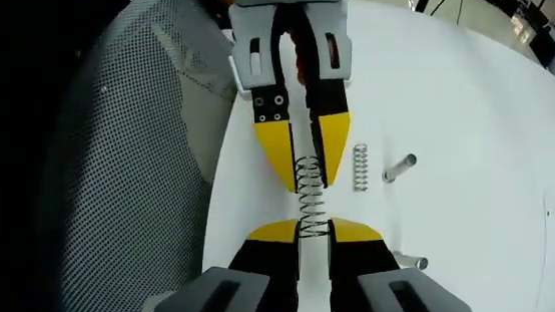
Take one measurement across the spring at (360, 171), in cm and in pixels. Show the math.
Real size ≈ 5.5 cm
Edge pixels: (360, 143), (360, 191)
Apparent size = 191 − 143 = 48 px
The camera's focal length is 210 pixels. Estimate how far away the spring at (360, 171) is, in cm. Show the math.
Depth = focal length × real size ÷ apparent size = 210 × 5.5 ÷ 48 = 24.1 cm
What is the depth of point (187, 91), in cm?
23.8
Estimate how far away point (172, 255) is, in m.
0.168
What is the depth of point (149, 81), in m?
0.177
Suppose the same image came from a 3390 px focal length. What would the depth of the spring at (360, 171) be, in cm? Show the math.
Depth = focal length × real size ÷ apparent size = 3390 × 5.5 ÷ 48 = 388.4 cm
